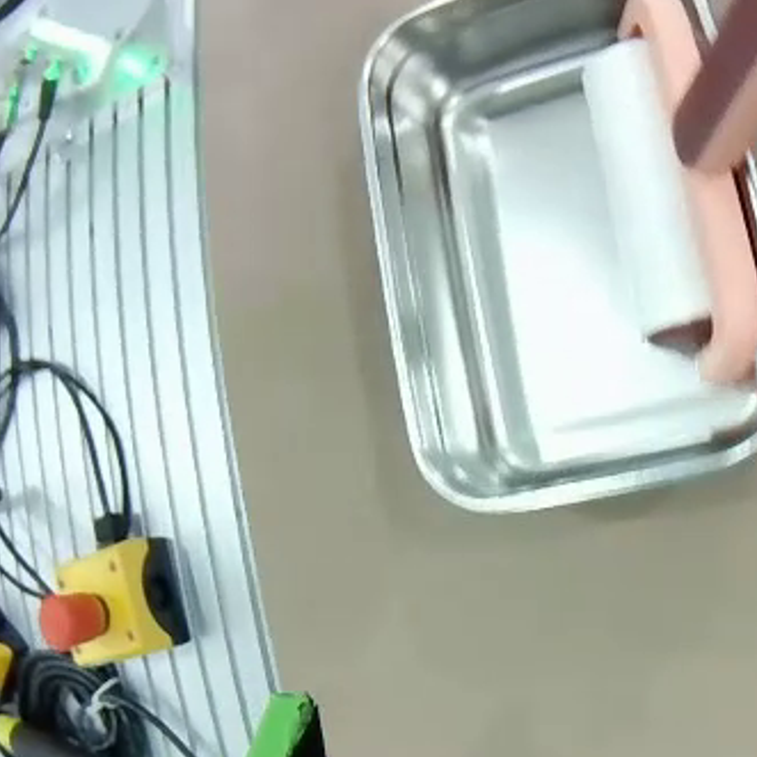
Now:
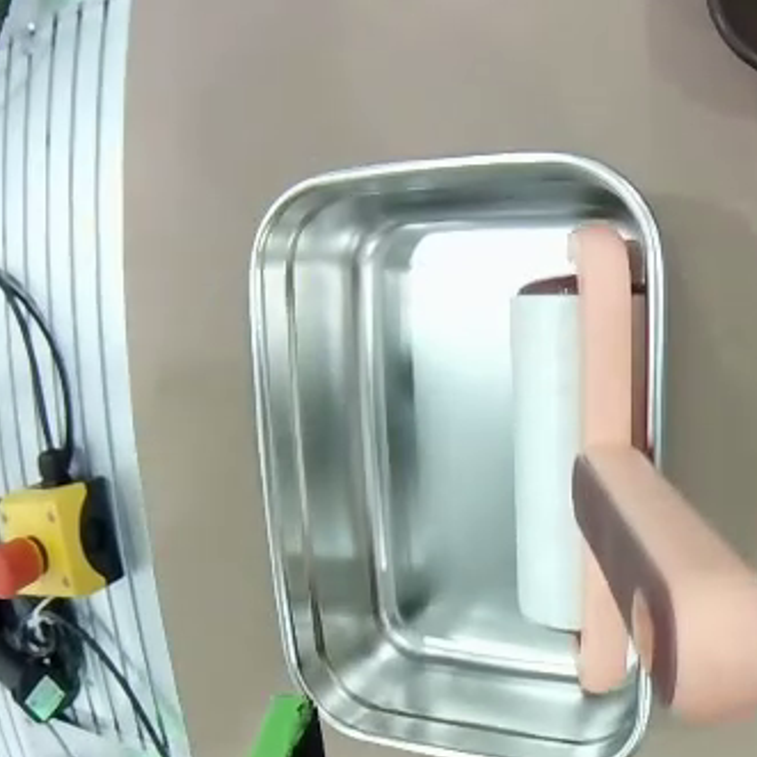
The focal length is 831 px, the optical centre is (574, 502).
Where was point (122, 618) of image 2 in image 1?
[190, 694]
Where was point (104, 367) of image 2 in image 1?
[160, 424]
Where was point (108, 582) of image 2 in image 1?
[174, 643]
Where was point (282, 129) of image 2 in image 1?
[354, 61]
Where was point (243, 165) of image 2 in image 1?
[321, 97]
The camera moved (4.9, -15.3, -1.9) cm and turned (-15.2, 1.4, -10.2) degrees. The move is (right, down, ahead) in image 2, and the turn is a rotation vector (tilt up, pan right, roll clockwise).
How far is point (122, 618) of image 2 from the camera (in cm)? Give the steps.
In image 1: (190, 694)
Lens distortion: too large to triangulate
Depth by eye ~ 57.8 cm
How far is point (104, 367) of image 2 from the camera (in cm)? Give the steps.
In image 1: (160, 424)
Lens distortion: too large to triangulate
Depth by eye ~ 52.0 cm
